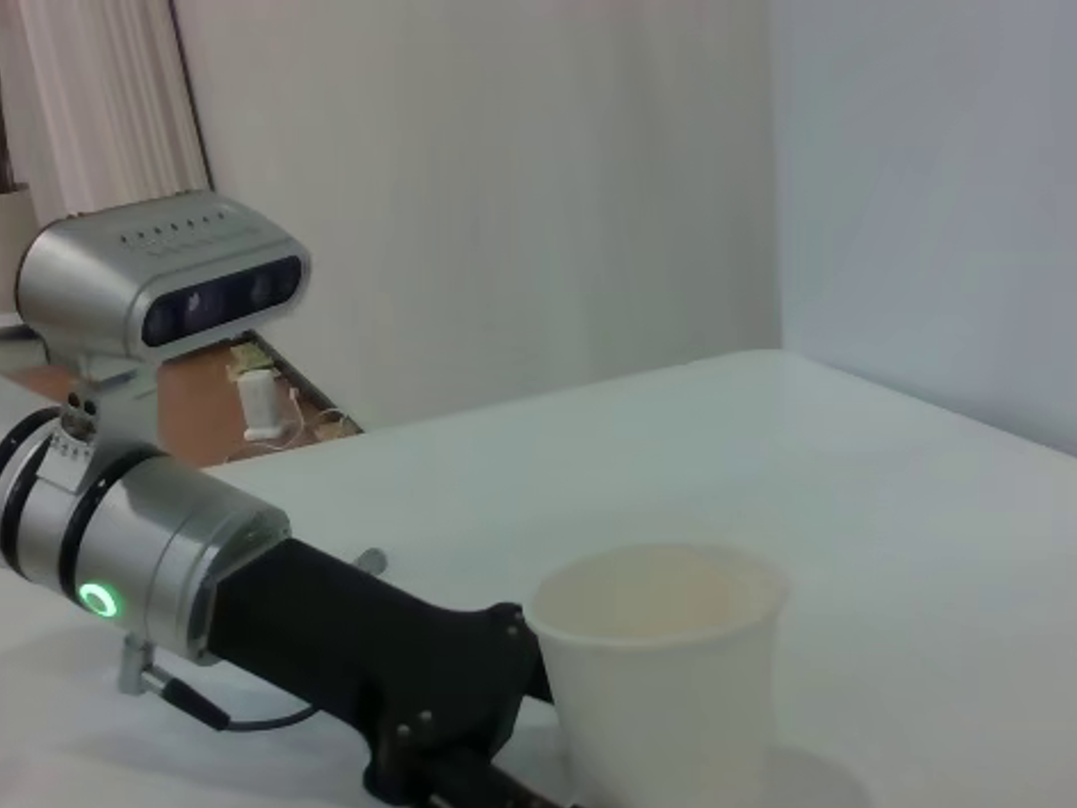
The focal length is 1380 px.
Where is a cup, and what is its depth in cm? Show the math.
Location: (660, 699)
Edge pixels: (557, 712), (772, 712)
Span in the image = 772 - 557 = 215 px
Physical span ≈ 6.0 cm
Depth = focal length × physical span / span in the image = 1380 × 6.0 / 215 = 38.5 cm
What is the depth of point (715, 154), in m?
1.21
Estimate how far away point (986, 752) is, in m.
0.44
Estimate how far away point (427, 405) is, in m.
2.14
